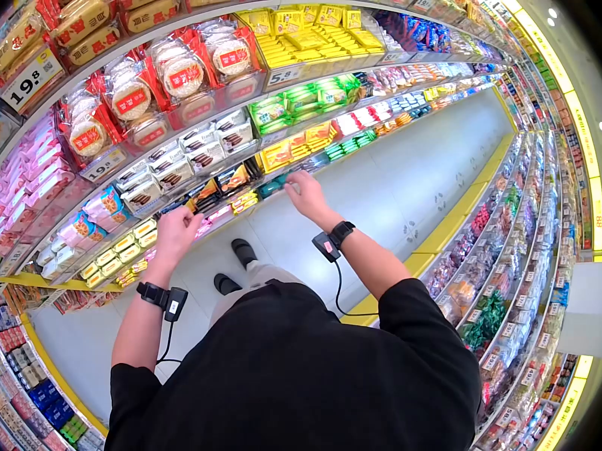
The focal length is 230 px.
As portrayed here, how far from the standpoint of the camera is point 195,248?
142.8 centimetres

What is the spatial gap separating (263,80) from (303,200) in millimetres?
299

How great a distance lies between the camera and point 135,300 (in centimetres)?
33.5

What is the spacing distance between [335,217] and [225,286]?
3.840ft

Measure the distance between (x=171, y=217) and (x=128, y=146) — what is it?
174mm

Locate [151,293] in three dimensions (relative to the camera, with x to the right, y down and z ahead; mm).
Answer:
(-274, 127, 350)

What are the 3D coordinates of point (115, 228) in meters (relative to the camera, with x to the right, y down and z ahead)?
(-0.529, 0.004, 0.509)

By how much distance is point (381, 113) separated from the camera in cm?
115.6

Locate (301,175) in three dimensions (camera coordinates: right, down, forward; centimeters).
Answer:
(0.2, -12.8, 58.0)

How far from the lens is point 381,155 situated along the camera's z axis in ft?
6.548

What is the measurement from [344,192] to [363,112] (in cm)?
81.5

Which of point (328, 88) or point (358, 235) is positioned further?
point (328, 88)

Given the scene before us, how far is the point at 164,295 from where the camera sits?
1.220ft

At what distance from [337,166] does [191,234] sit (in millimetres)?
1496

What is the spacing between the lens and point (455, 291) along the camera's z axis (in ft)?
4.206

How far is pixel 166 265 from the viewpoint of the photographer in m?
0.395

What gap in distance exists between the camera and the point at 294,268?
1.617 meters

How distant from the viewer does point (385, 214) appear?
202.1 centimetres

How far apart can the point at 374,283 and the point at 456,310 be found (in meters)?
1.248
